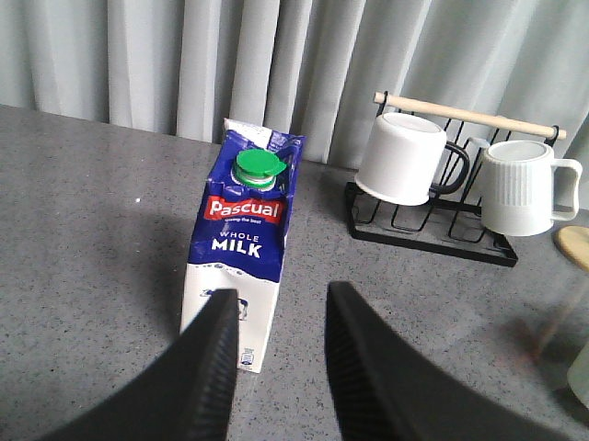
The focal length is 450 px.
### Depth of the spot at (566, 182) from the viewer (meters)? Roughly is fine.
0.54 meters

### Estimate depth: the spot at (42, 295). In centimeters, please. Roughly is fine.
42 centimeters

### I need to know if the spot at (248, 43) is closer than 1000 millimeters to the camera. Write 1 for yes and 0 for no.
1

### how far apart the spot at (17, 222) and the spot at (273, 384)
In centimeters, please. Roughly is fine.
33 centimeters

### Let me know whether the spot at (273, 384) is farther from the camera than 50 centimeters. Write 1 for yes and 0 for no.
0

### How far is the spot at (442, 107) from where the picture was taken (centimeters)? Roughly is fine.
57 centimeters

